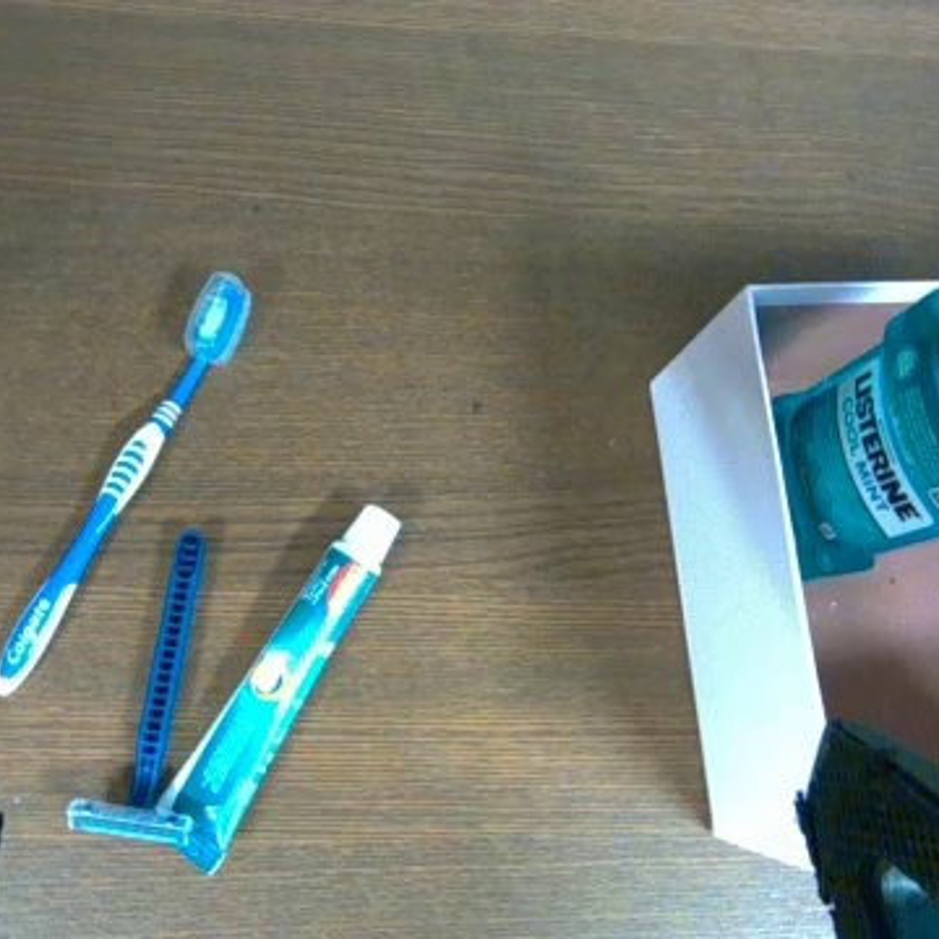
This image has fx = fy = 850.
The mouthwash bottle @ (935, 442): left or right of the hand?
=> Right!
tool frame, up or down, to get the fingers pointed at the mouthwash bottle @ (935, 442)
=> Shift down.
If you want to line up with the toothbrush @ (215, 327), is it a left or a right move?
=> Left.
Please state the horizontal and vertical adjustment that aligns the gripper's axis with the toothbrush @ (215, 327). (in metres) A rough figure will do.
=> The gripper should go 0.08 metres left and 0.03 metres down.
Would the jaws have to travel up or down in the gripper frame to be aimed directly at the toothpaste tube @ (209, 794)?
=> Shift down.
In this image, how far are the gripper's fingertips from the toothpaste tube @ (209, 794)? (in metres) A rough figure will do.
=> Around 0.24 metres, I'd say.
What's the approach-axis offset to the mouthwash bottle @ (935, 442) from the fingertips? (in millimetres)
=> About 155 millimetres.
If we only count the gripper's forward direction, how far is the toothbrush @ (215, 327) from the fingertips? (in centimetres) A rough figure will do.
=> That'd be 27 centimetres.
